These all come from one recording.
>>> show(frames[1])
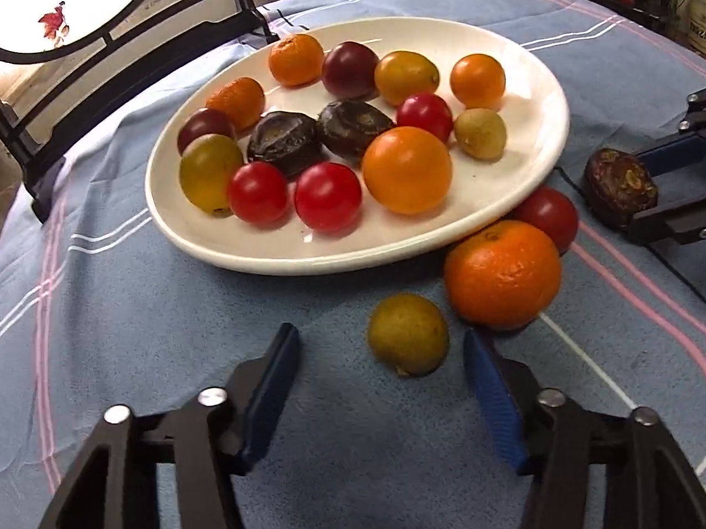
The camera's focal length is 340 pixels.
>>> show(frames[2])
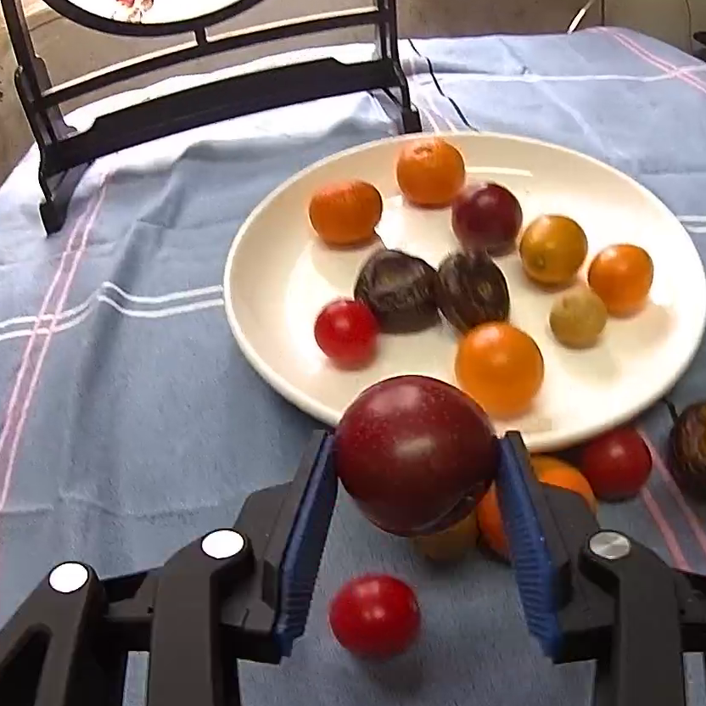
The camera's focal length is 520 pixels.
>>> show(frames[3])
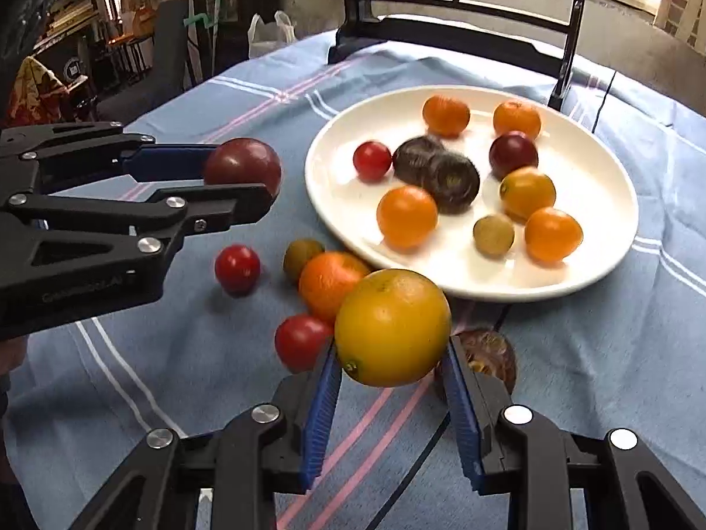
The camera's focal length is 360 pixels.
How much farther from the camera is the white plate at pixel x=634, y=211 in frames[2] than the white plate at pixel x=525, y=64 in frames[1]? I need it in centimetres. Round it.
12 centimeters
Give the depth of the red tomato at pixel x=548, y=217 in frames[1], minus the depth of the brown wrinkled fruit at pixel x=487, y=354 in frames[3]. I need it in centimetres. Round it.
-4 centimeters
